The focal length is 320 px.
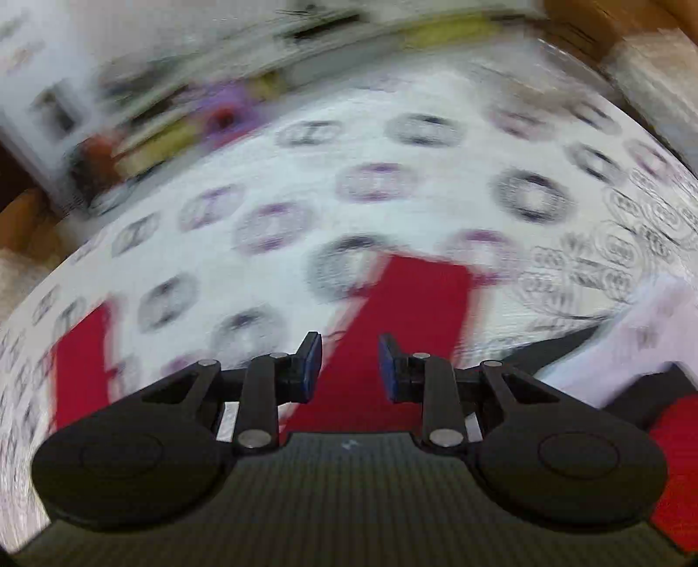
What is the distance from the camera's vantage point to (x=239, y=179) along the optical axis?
1.254 ft

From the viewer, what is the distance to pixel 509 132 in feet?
1.020

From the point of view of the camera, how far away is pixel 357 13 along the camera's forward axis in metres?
1.242

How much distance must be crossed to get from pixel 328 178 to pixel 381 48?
1489 mm

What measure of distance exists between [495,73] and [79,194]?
2.158 m

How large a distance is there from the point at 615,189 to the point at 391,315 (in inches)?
10.26

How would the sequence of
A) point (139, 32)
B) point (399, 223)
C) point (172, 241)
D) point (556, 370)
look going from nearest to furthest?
point (556, 370) → point (399, 223) → point (172, 241) → point (139, 32)

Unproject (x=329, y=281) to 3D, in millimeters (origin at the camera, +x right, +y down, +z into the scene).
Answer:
(-18, 11, 267)

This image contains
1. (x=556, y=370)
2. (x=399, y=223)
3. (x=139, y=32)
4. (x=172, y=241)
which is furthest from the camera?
(x=139, y=32)

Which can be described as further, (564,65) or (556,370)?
(564,65)

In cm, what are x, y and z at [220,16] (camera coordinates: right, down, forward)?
(-70.2, -134.8, 123.7)

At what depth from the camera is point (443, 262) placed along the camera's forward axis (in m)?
0.249

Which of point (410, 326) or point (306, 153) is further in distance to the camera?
point (306, 153)

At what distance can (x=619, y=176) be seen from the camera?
245mm

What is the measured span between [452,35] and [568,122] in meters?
1.573

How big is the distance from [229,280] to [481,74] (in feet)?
1.436

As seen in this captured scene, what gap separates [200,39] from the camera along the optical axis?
4.213 feet

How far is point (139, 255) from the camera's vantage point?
364 mm

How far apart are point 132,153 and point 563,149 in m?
1.876

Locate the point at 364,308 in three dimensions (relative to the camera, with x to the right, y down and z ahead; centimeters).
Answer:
(0.9, 3.0, 24.6)

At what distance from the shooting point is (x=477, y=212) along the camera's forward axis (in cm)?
26.6

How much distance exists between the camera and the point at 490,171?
0.287 m
